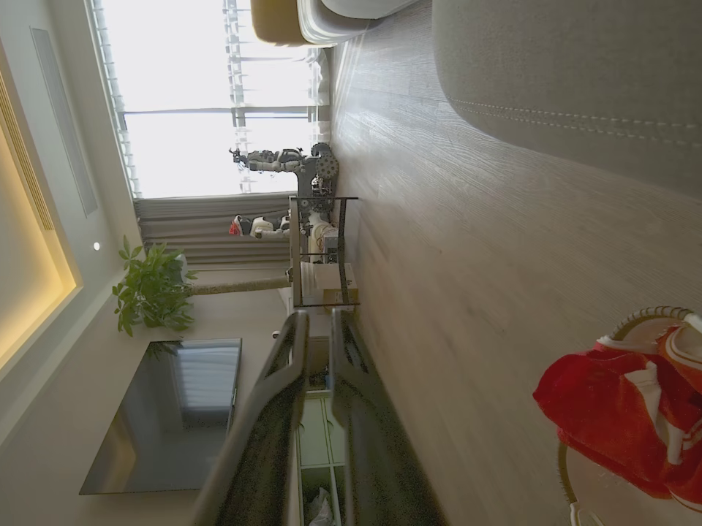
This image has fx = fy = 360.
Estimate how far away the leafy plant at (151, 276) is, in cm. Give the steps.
Actual size ≈ 83.6 cm
Edge pixels: (149, 248), (156, 327)
Size in the image = √((156 − 149)² + (327 − 248)²) = 79 px
Depth = focal length × actual size ÷ size in the image = 360 × 83.6 ÷ 79 = 381.0 cm
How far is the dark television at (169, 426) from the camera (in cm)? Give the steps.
Actual size ≈ 119.2 cm
Edge pixels: (140, 491), (209, 339)
Size in the image = √((209 − 140)² + (491 − 339)²) = 167 px
Depth = focal length × actual size ÷ size in the image = 360 × 119.2 ÷ 167 = 257.0 cm
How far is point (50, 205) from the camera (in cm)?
319.8
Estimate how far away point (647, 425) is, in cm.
36.7
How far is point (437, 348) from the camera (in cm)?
128.3
